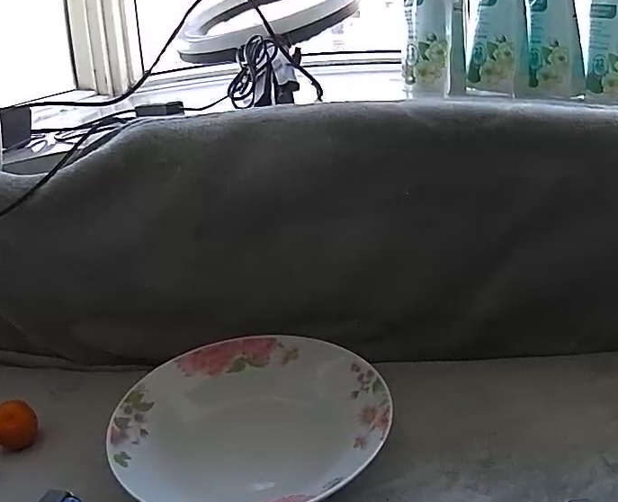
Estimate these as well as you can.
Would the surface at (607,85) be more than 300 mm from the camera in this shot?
yep
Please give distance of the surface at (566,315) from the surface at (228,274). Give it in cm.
25.6 cm
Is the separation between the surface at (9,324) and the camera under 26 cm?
nope
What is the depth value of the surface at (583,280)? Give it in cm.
37.6 cm
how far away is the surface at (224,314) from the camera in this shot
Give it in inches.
16.4 in
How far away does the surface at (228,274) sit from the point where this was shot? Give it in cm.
40.0 cm
